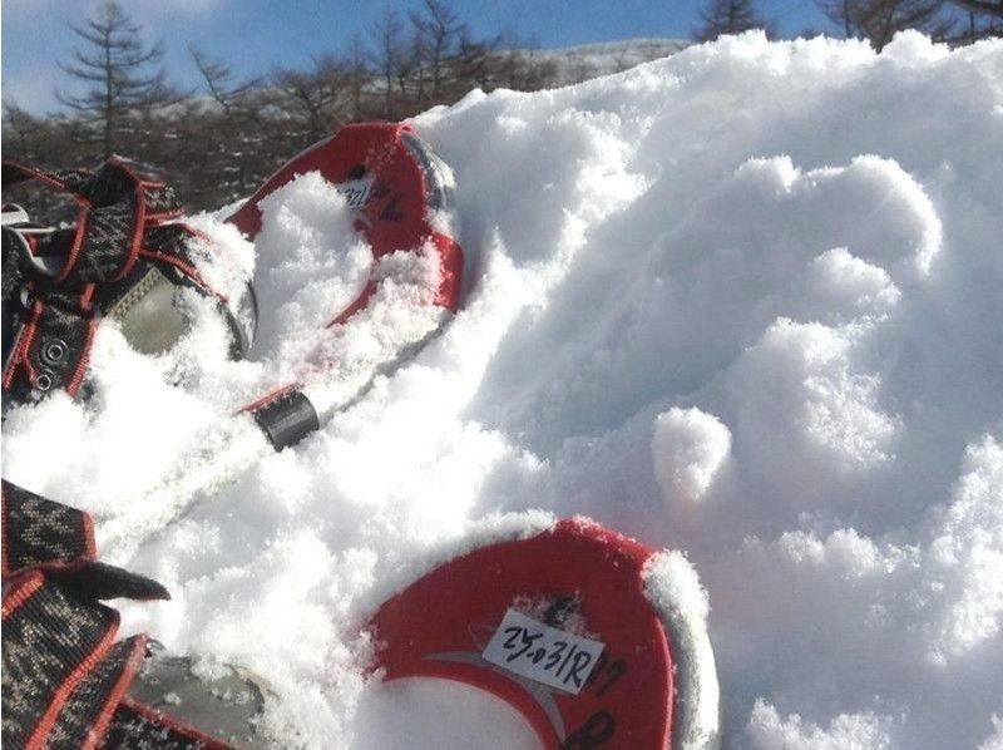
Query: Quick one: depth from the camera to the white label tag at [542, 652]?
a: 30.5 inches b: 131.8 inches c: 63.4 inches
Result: a
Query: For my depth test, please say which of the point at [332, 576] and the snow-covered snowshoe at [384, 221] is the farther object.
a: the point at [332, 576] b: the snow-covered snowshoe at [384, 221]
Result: b
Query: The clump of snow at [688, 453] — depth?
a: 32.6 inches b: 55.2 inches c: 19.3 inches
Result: a
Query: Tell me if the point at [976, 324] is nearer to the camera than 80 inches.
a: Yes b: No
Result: a
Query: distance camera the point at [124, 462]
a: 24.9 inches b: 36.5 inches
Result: b
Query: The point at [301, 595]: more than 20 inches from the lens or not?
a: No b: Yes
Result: b
